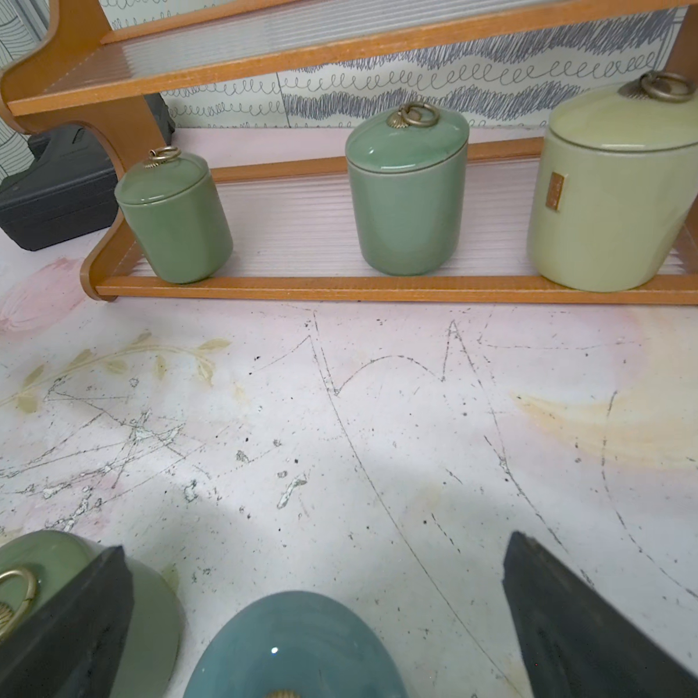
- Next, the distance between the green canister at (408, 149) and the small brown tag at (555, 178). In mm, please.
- 85 millimeters
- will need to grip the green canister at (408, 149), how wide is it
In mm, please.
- 75 millimeters
